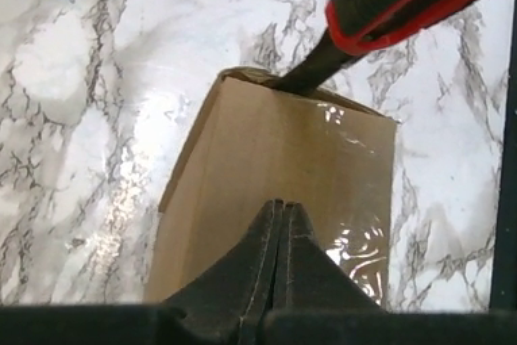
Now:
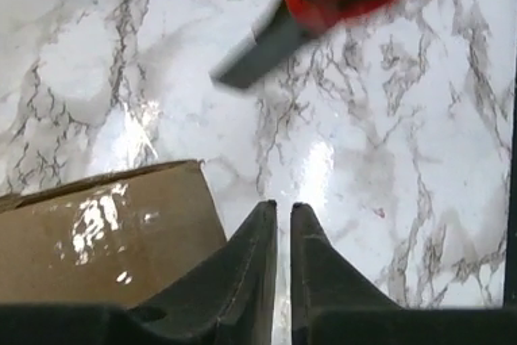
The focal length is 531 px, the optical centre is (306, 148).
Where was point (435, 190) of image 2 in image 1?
[420, 185]
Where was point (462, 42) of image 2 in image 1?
[453, 33]
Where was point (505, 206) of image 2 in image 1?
[494, 201]
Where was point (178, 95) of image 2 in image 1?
[155, 93]
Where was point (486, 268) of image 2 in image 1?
[473, 264]
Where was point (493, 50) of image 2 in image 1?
[485, 40]
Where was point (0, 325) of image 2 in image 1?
on the gripper
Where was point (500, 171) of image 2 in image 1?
[490, 164]
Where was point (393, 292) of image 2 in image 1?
[376, 290]
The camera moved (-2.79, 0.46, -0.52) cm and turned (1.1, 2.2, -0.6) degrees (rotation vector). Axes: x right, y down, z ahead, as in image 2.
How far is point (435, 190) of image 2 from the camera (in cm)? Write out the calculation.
Match in image 1: (420, 185)
Lens distortion: small
Corrected for the turn = (420, 185) rotated by (-1.1, -2.2, 0.6) degrees = (399, 196)
Parallax in x = 399 - 435 = -36 px
Pixels from centre = 399 - 306 = 93 px
Depth = (focal length * move right - pixels from centre * move ahead) / parallax = (531 * (-2.79) - 93 * (-0.52)) / (-36) = (-1481.49 - (-48.36)) / (-36) = -1433.13 / (-36) = 39.8 cm
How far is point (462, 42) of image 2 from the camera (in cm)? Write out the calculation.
Match in image 1: (453, 33)
Lens distortion: small
Corrected for the turn = (453, 33) rotated by (-1.1, -2.2, 0.6) degrees = (432, 46)
Parallax in x = 432 - 462 = -30 px
Pixels from centre = 432 - 306 = 126 px
Depth = (focal length * move right - pixels from centre * move ahead) / parallax = (531 * (-2.79) - 126 * (-0.52)) / (-30) = (-1481.49 - (-65.52)) / (-30) = -1415.97 / (-30) = 47.2 cm
